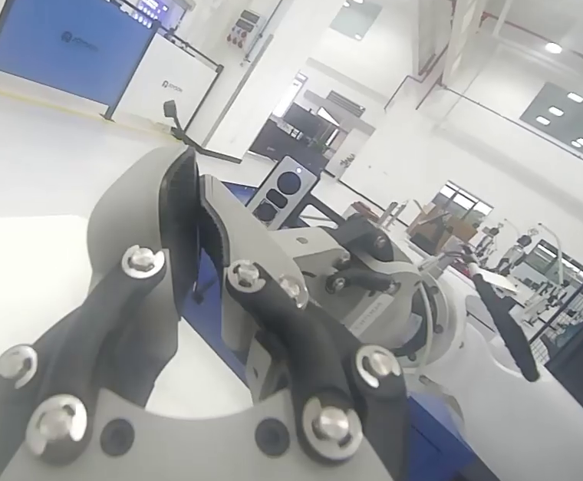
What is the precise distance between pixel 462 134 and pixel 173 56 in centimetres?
570.1

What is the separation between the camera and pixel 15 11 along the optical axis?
2135 millimetres

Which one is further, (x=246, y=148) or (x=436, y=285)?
(x=246, y=148)

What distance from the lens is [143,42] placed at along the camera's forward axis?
326.0cm

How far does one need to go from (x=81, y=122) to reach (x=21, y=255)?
3.17 metres

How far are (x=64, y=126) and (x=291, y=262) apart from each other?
10.875 ft

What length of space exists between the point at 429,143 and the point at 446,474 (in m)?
7.63

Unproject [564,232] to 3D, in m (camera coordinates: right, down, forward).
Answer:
(4.475, -0.156, 7.021)

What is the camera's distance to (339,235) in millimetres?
202

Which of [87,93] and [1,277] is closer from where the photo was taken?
[1,277]

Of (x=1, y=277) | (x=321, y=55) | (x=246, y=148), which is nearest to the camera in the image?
(x=1, y=277)

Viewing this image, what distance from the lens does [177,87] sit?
409.4 centimetres

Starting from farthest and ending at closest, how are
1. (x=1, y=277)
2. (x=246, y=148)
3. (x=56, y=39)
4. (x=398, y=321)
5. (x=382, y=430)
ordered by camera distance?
(x=246, y=148) > (x=56, y=39) > (x=1, y=277) > (x=398, y=321) > (x=382, y=430)

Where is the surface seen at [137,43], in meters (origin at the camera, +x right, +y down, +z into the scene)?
(-1.488, -1.957, 3.211)

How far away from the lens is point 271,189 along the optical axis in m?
0.29

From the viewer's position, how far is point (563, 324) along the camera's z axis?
2.03 meters

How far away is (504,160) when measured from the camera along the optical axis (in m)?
7.22

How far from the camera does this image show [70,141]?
2.51 meters

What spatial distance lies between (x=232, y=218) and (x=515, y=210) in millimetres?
8112

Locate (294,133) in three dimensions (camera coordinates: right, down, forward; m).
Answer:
(0.074, -1.918, 6.607)

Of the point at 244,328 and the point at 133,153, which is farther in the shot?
the point at 133,153

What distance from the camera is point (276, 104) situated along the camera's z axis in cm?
533.6

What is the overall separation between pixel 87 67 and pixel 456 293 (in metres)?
3.69
